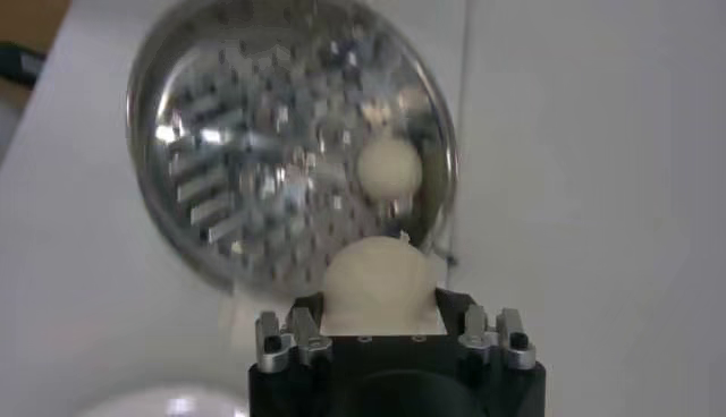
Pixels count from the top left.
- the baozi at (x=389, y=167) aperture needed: 69 mm
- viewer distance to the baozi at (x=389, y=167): 401 mm
